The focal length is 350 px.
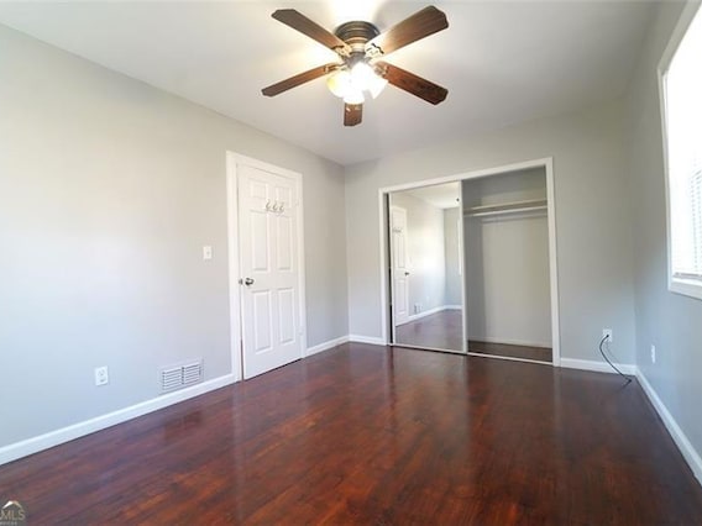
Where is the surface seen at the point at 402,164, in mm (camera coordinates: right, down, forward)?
(663, -1278, 4525)

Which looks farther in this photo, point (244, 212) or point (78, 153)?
point (244, 212)

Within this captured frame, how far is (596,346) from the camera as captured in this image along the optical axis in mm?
3406

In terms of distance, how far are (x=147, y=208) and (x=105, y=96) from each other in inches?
32.2

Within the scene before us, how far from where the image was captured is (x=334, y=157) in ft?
15.2

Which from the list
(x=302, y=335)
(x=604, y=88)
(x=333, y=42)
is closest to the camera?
(x=333, y=42)

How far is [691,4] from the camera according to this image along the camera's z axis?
1560mm

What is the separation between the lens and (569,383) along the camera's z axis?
3.07 meters

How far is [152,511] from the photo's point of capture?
1.55m

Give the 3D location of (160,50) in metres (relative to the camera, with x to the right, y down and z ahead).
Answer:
(-1.28, -1.43, 2.30)

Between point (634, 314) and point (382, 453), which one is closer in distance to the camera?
point (382, 453)

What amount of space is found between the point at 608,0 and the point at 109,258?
3.54 m

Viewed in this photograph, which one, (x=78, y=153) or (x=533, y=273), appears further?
(x=533, y=273)

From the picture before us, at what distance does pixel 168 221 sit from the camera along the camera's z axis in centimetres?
284

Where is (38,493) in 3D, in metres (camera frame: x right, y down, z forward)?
(-1.56, 1.15, 1.71)

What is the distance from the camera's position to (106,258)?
2450 mm

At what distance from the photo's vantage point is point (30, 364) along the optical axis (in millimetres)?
2081

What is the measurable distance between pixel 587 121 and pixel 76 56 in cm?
430

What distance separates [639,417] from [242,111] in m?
3.95

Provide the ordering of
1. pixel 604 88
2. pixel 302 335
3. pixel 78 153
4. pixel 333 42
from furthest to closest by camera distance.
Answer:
1. pixel 302 335
2. pixel 604 88
3. pixel 78 153
4. pixel 333 42

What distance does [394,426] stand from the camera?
232cm

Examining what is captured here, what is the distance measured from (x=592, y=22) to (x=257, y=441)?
10.9 feet

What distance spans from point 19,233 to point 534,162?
4.32 metres
